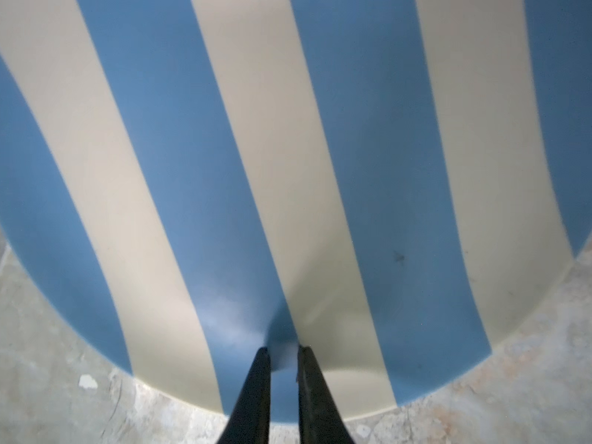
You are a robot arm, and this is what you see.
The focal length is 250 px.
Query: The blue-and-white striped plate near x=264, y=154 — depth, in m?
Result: 0.088 m
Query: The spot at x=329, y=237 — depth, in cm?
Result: 9.5 cm
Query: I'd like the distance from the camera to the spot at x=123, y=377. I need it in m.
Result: 0.107 m
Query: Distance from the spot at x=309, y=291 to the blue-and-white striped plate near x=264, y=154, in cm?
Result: 5.1 cm
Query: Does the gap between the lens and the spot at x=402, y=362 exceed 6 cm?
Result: Yes
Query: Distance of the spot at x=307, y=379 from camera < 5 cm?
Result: No
